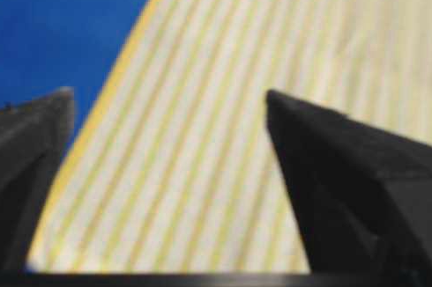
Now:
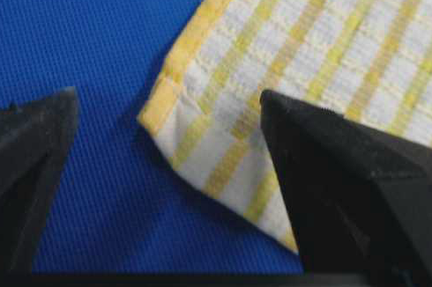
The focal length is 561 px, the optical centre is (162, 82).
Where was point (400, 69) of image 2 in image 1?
[160, 196]
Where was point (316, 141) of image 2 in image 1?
on the gripper
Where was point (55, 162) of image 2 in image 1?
on the gripper
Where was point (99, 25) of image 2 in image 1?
out of view
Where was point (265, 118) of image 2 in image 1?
on the gripper
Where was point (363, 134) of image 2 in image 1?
on the gripper
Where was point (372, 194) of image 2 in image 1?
on the gripper
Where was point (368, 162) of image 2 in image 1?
on the gripper
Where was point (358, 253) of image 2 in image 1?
on the gripper
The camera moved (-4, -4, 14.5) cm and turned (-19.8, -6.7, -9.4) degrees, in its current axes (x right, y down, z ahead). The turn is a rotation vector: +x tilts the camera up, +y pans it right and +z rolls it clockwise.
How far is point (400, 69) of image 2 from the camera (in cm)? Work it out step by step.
Same point in image 1: (160, 196)
Lens distortion: small
Without the rotation = (160, 196) rotated by (19.8, 6.7, 9.4) degrees = (223, 4)
Disparity in x = 223 - 400 = -177 px
Pixels from centre = 223 - 162 = 61 px
Depth = (focal length × move right - pixels from centre × move ahead) / disparity = (561 × (-4) - 61 × 14.5) / (-177) = (-2244 - 884.5) / (-177) = -3128.5 / (-177) = 17.7 cm
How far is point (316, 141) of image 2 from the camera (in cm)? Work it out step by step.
Same point in image 1: it moves with the camera, so can't triangulate
Depth ≈ 11.6 cm
